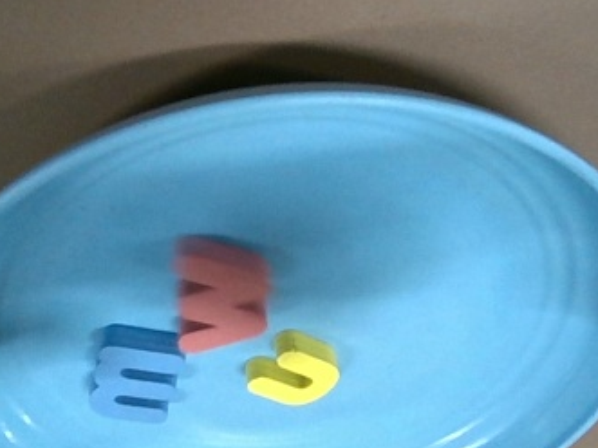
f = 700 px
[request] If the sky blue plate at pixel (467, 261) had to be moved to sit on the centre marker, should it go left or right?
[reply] Left.
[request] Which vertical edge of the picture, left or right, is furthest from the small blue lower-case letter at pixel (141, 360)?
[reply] Right.
